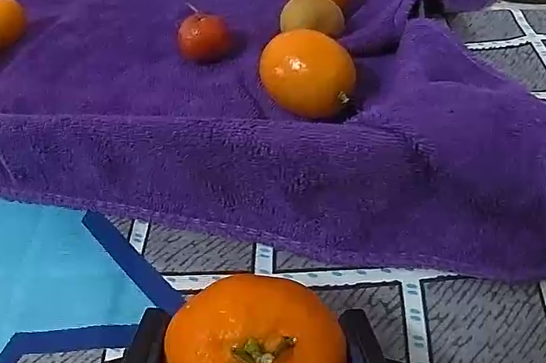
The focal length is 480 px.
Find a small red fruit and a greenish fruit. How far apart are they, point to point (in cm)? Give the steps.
Small red fruit: pixel (203, 37), depth ≈ 20.3 cm
Greenish fruit: pixel (310, 16), depth ≈ 19.2 cm
Gap across the image ≈ 4.6 cm
Depth gap = 20.3 − 19.2 = 1.1 cm
Straight-line distance = √(gap across the image² + depth gap²) = √(4.6² + 1.1²) = 4.7 cm
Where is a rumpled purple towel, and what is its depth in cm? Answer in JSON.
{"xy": [168, 152], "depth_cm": 13.7}
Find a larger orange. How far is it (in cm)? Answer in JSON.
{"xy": [306, 74], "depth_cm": 16.3}
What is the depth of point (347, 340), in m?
0.104
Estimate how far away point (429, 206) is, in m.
0.124
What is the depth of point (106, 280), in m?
0.149
